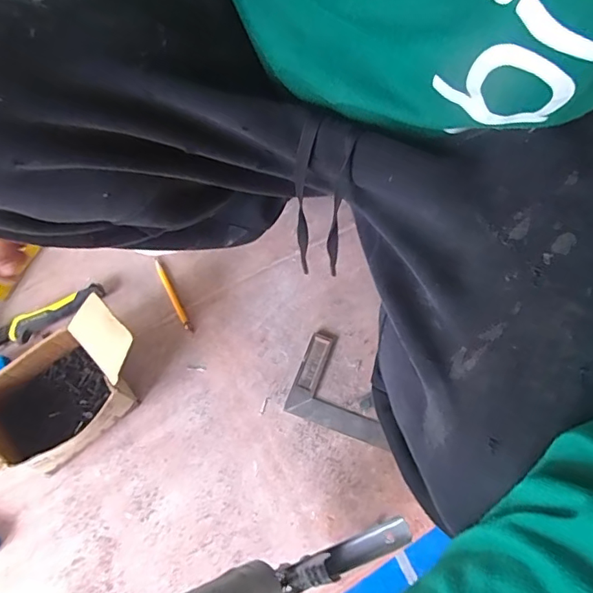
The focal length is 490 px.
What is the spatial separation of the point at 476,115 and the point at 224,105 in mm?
154

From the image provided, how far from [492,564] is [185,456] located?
441mm

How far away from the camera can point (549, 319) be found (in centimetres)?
21.4

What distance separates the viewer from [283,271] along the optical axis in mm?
648

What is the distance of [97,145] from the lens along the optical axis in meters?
0.284

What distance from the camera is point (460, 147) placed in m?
0.296

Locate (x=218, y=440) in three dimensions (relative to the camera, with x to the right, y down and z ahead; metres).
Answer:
(-0.088, 0.166, 0.565)

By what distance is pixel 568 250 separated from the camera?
229mm

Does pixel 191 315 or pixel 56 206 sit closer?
pixel 56 206

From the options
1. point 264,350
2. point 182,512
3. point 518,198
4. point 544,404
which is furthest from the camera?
point 264,350

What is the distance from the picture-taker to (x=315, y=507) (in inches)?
20.98

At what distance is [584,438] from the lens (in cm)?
16.9

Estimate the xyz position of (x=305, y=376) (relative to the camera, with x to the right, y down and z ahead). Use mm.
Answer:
(12, 96, 587)

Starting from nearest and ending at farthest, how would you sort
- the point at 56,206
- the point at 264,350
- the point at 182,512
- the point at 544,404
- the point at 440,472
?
the point at 544,404 → the point at 440,472 → the point at 56,206 → the point at 182,512 → the point at 264,350

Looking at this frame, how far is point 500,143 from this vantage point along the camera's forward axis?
0.283 metres

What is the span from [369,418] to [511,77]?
425mm

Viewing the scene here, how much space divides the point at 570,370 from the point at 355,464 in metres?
0.389

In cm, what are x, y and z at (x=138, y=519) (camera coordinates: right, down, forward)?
(-16.9, 24.1, 53.5)

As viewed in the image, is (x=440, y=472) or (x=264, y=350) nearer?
(x=440, y=472)

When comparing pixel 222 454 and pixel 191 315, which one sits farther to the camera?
pixel 191 315

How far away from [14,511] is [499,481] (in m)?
0.544

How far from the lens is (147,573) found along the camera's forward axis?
0.512m

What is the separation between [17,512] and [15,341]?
194mm
